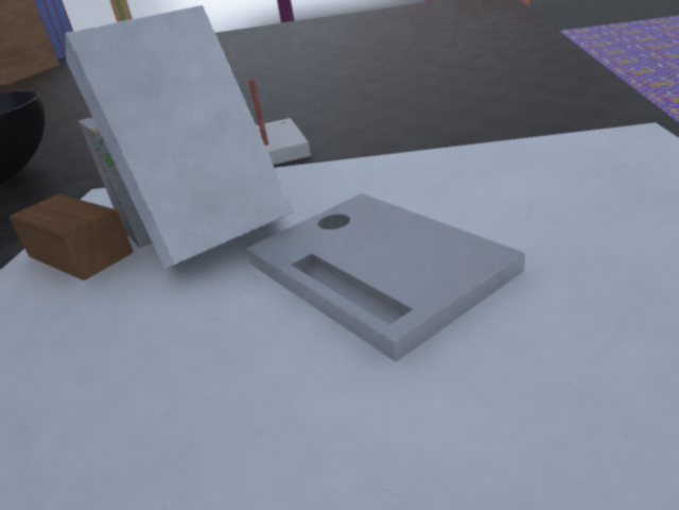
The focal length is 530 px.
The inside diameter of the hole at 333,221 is 2 centimeters.
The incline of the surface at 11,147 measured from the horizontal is 62 degrees.
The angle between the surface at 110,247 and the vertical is 0 degrees.
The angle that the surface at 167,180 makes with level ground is 63 degrees.
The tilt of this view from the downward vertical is 60 degrees.
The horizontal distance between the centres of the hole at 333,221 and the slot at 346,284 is 6 centimeters.
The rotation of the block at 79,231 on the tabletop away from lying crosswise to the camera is 36 degrees.
